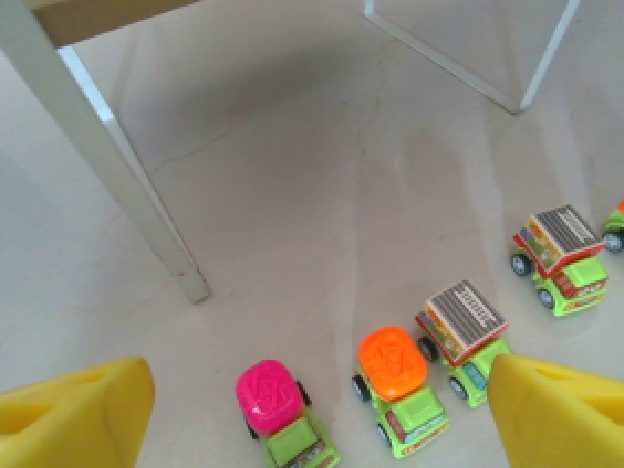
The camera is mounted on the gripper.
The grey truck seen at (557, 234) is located 16.7 cm from the end effector's fingertips.
